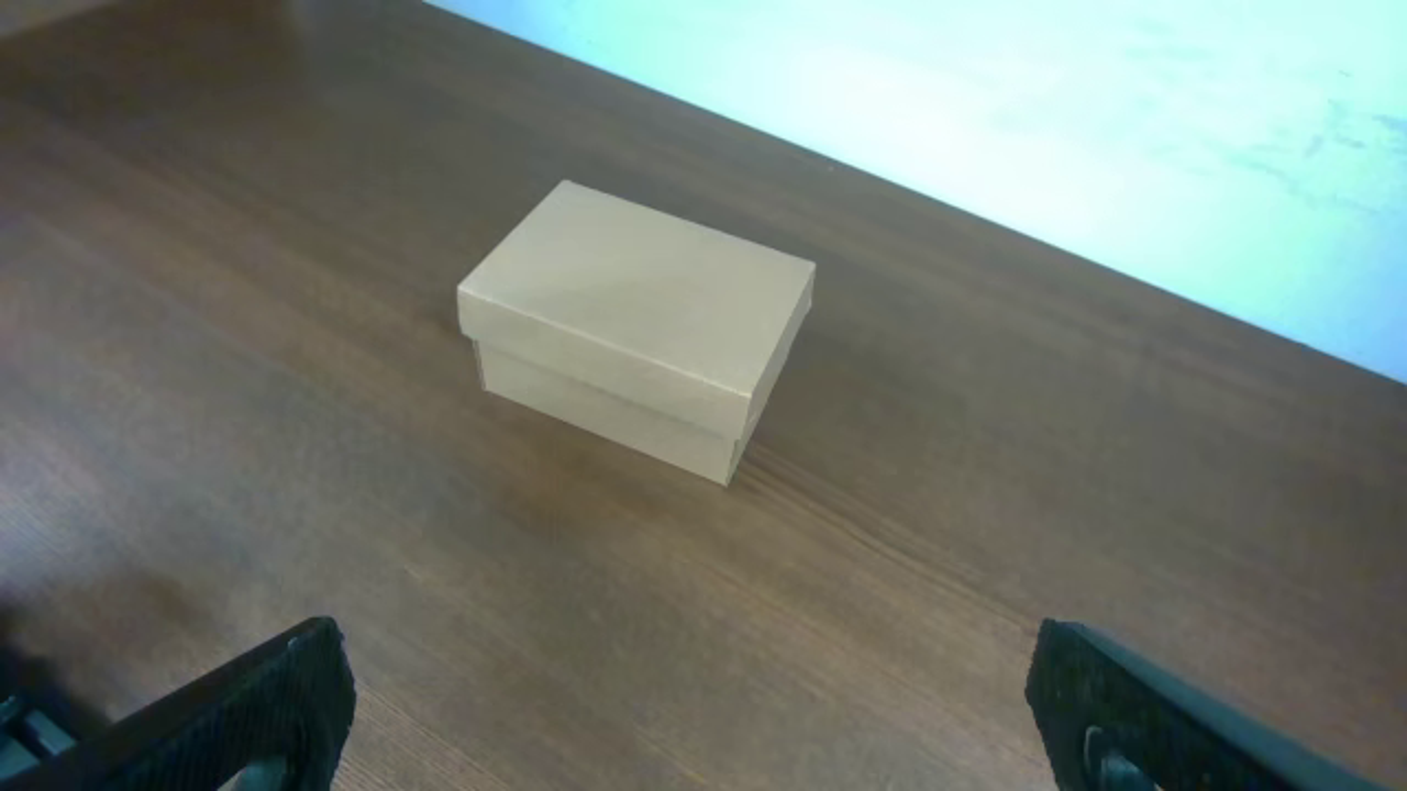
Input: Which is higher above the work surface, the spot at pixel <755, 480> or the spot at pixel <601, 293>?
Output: The spot at pixel <601, 293>
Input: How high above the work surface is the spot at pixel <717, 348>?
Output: 10.3 cm
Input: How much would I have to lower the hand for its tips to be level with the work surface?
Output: 32.1 cm
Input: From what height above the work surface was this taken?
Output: 41.6 cm
